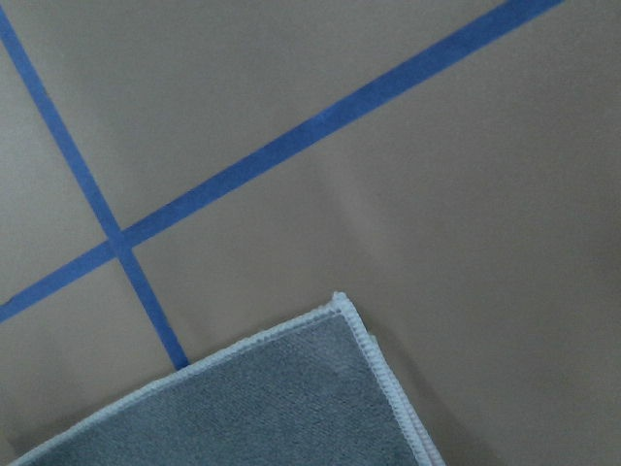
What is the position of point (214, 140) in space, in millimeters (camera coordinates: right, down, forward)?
(-43, -41, 202)

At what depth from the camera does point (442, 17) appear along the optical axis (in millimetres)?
166

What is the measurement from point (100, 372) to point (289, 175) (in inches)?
6.15

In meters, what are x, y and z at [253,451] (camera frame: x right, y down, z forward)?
(-0.029, 0.111, 0.224)

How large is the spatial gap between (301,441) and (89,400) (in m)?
0.126

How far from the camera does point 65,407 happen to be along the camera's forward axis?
0.259 metres

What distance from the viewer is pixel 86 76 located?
21.7 cm

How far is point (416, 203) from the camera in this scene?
0.180 meters

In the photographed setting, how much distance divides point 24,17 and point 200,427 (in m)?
0.225

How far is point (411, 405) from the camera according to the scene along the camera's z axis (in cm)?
19.6

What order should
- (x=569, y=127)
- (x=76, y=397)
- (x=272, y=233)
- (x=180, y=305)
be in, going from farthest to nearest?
1. (x=76, y=397)
2. (x=180, y=305)
3. (x=272, y=233)
4. (x=569, y=127)

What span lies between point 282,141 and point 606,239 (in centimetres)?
13.0

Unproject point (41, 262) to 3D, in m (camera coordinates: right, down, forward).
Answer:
(-0.148, 0.017, 0.245)

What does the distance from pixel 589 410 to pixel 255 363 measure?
141 millimetres

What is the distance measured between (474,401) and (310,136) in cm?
13.1

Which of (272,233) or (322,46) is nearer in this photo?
(322,46)

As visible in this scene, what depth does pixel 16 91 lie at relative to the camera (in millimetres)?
231

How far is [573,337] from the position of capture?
6.74 inches

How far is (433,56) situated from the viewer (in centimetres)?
16.9

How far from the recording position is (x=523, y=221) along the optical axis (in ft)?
0.557

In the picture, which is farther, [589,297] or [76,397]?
[76,397]

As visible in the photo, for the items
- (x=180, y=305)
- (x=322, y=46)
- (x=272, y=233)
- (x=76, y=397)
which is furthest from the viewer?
(x=76, y=397)

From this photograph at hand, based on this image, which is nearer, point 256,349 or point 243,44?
point 243,44
